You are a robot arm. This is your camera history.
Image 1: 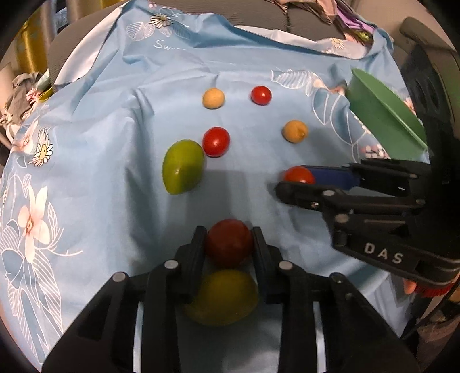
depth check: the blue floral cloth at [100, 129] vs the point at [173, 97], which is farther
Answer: The point at [173, 97].
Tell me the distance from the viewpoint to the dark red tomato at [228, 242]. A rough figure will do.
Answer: ~10 centimetres.
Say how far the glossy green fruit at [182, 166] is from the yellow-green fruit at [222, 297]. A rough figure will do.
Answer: ~9 centimetres.
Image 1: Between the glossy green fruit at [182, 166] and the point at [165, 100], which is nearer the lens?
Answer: The glossy green fruit at [182, 166].
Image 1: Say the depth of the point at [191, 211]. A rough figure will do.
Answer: ~13 centimetres.
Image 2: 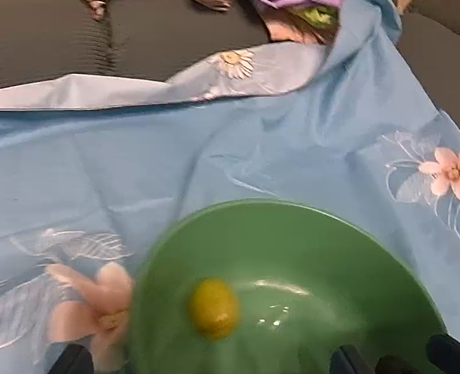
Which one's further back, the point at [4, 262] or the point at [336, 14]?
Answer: The point at [336, 14].
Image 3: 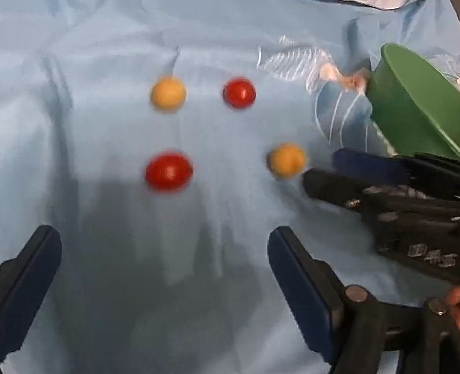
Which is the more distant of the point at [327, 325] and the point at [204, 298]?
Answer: The point at [204, 298].
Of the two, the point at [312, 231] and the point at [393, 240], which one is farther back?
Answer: The point at [312, 231].
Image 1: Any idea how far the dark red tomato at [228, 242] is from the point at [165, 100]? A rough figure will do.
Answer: ~19 centimetres.
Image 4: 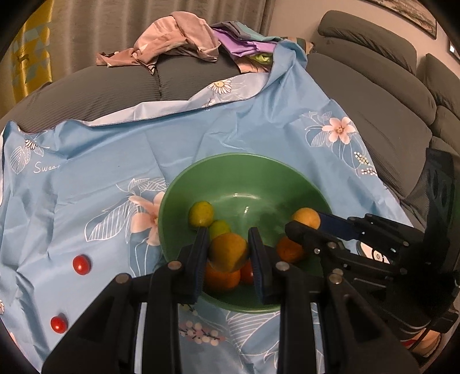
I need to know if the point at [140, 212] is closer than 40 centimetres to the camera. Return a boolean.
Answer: True
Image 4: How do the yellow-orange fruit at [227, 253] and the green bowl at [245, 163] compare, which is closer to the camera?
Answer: The yellow-orange fruit.
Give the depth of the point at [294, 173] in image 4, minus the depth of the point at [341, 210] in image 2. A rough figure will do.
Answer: -20 centimetres.
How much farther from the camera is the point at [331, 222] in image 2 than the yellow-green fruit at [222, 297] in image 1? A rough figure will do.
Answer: 19 centimetres.
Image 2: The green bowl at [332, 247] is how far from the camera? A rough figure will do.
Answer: ~27 centimetres.
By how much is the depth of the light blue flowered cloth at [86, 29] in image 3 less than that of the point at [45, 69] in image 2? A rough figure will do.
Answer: 18 centimetres.
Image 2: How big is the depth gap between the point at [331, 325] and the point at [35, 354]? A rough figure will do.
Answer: ~8 centimetres.
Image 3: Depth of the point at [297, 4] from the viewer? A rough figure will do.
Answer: ~49 centimetres.
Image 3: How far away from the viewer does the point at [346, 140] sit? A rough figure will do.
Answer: ~28 centimetres.
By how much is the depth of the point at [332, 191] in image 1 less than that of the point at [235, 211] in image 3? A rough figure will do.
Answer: 12 centimetres.
